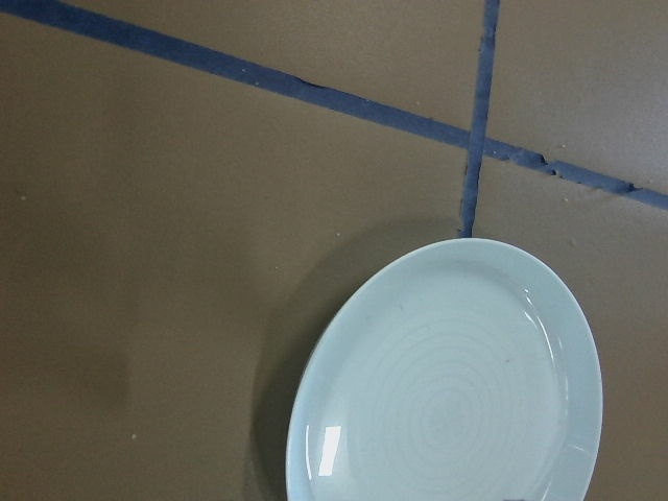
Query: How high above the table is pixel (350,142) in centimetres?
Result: about 0.0 centimeters
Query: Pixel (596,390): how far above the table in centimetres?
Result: about 1.8 centimeters
